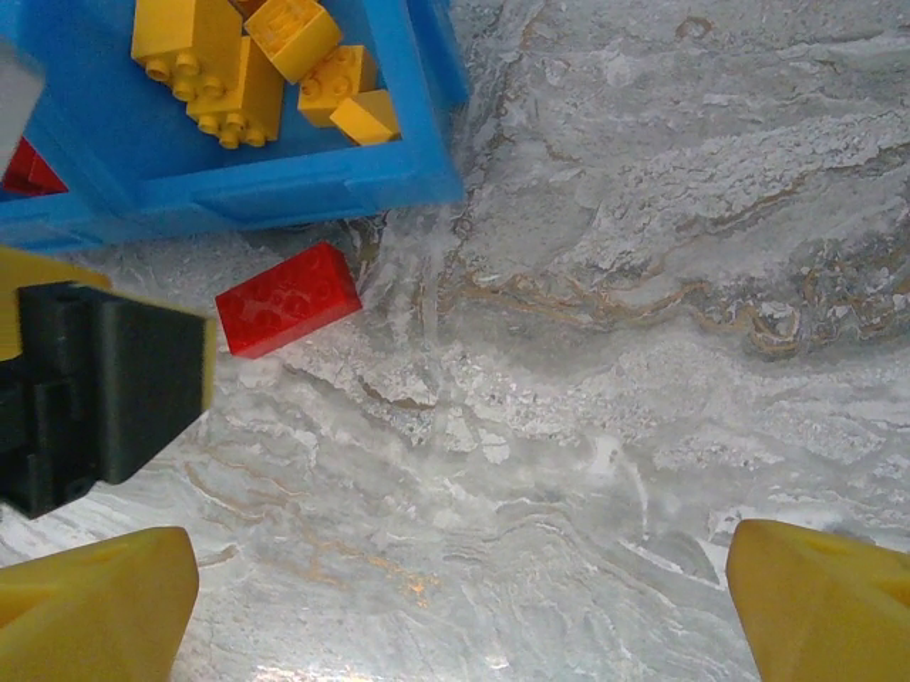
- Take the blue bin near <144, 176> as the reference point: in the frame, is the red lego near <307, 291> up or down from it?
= down
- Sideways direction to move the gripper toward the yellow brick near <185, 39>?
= left
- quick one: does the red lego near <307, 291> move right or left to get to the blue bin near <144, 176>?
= left
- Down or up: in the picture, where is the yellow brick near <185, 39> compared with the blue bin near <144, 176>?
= up
